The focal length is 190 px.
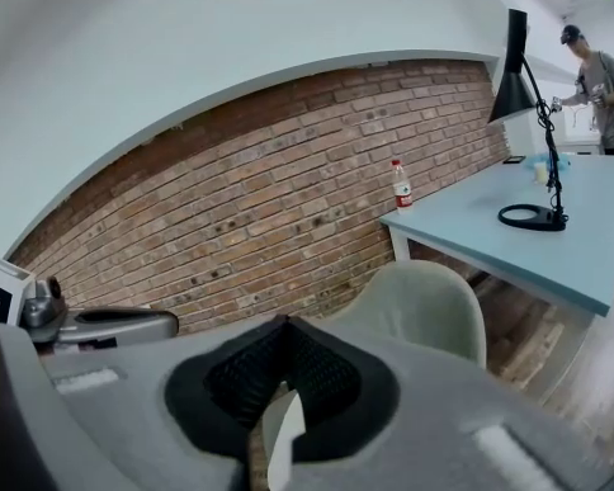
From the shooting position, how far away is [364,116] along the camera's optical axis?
703 mm

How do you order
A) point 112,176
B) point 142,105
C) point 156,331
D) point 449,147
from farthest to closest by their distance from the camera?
point 449,147 → point 112,176 → point 142,105 → point 156,331

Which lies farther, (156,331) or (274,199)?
(274,199)

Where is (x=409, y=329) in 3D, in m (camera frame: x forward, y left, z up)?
(0.444, -0.254, -0.210)

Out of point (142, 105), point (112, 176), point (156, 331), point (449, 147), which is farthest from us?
point (449, 147)

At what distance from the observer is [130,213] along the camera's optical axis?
626 mm

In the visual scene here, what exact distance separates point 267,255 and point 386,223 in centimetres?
52.9

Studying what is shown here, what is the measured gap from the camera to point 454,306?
0.318m

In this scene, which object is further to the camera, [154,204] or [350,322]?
[154,204]

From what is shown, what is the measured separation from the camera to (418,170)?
32.30 inches

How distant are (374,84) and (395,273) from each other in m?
0.810

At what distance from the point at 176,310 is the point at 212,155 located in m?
0.745

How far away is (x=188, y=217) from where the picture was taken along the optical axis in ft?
2.257

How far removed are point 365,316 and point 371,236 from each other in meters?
0.433

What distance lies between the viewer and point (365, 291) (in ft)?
1.687

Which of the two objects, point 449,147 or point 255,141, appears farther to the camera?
point 449,147

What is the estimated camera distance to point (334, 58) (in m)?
0.503

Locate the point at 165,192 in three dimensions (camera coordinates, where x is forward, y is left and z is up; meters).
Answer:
(0.638, 0.577, 0.209)

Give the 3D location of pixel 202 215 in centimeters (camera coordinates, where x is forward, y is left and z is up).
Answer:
(69.7, 42.3, 11.8)

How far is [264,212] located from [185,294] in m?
0.539

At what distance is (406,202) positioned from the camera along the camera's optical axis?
0.726 meters

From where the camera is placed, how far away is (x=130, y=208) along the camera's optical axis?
2.033ft

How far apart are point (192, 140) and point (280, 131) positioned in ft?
1.182
